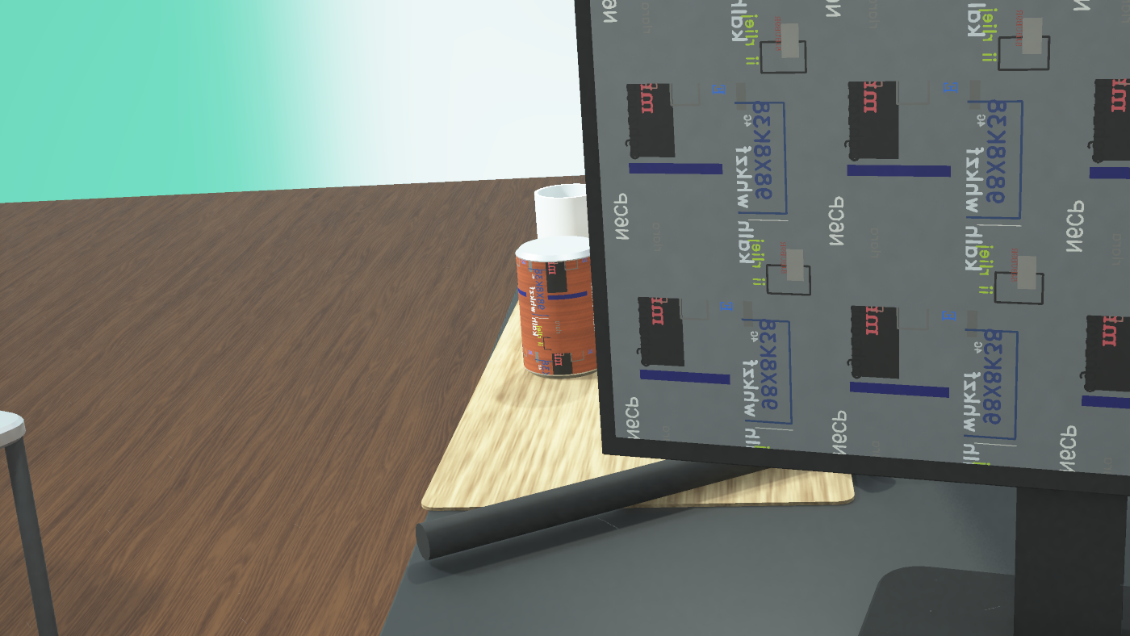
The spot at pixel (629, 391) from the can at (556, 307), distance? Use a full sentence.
The can at (556, 307) lies at a distance from the spot at pixel (629, 391) of about 44 cm.
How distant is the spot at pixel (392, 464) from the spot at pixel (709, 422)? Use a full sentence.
The 3D distance between the spot at pixel (709, 422) and the spot at pixel (392, 464) comes to 242 cm.
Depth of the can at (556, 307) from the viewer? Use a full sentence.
The can at (556, 307) is at a depth of 131 cm.
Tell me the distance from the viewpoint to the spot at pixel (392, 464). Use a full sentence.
Along the camera's viewing axis, the spot at pixel (392, 464) is 323 cm out.
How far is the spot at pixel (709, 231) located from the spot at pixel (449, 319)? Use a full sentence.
The segment joining the spot at pixel (709, 231) and the spot at pixel (449, 319) has a length of 341 cm.
